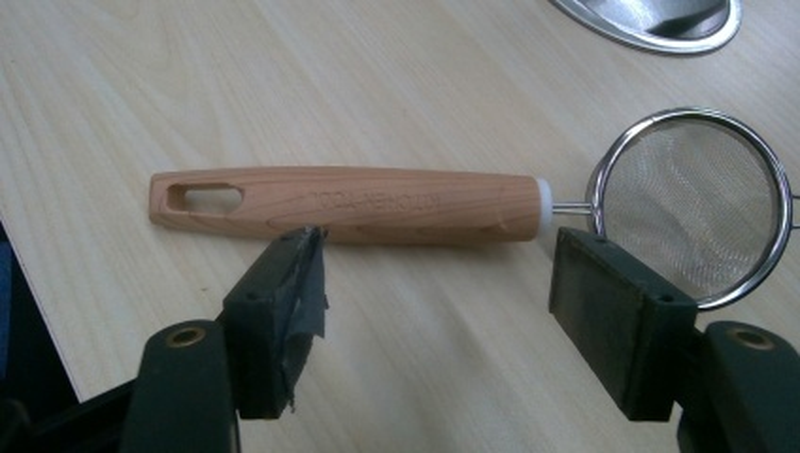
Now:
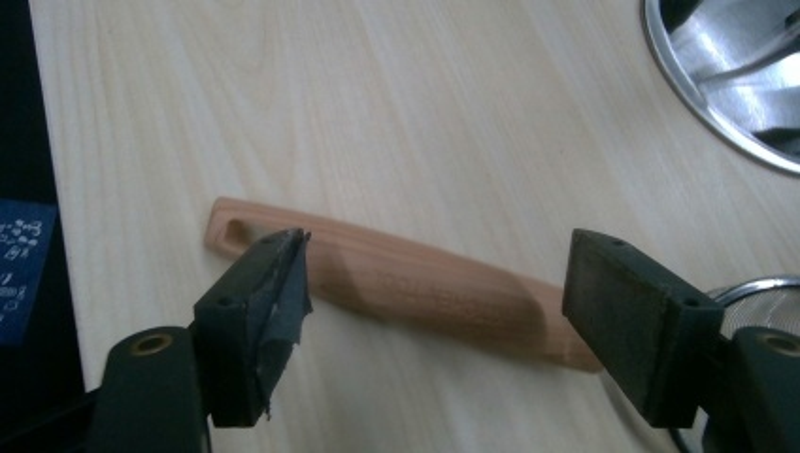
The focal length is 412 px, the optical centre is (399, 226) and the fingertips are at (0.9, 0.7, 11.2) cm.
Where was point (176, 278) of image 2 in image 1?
[132, 258]
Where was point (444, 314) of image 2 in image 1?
[383, 214]
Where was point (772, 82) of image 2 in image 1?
out of view
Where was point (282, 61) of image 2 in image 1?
[188, 54]
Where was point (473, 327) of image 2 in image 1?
[412, 219]
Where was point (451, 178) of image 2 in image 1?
[370, 119]
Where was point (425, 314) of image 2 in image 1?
[366, 219]
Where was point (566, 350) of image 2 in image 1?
[500, 218]
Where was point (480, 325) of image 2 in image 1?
[418, 216]
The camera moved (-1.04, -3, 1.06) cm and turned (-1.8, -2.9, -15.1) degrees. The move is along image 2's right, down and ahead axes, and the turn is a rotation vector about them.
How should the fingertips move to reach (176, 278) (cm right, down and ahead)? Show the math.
Same point in image 1: (132, 258)
Lens distortion: small
Without the rotation = (132, 258) rotated by (1.8, 2.9, 15.1) degrees = (163, 179)
Disparity in y = 179 − 278 = -99 px
Pixels from centre = 179 − 226 = -47 px
Depth = (focal length × move down − pixels from centre × move ahead) / disparity = (412 × (-3) − (-47) × 1.06) / (-99) = (-1236 − (-49.82)) / (-99) = -1186.18 / (-99) = 12.0 cm
Right of the camera = (x − centre x) × depth / focal length = (176 − 399) × 12.0 / 412 = -6.5 cm
Down from the camera = (y − centre y) × depth / focal length = (278 − 226) × 12.0 / 412 = 1.5 cm
Offset = (right, down, depth) − fingertips = (-6.5, 1.5, 12.0) − (0.9, 0.7, 11.2) = (-7.4, 0.8, 0.8) cm
Between the fingers? no
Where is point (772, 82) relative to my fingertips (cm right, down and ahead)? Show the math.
Same point in image 1: out of view, so can't triangulate
Depth ≈ 20.6 cm
Right of the camera ≈ 18.8 cm
Down from the camera ≈ -7.3 cm
Offset = (right, down, depth) − fingertips = (18.8, -7.3, 20.6) − (0.9, 0.7, 11.2) = (17.9, -8.0, 9.4) cm
Between the fingers? no
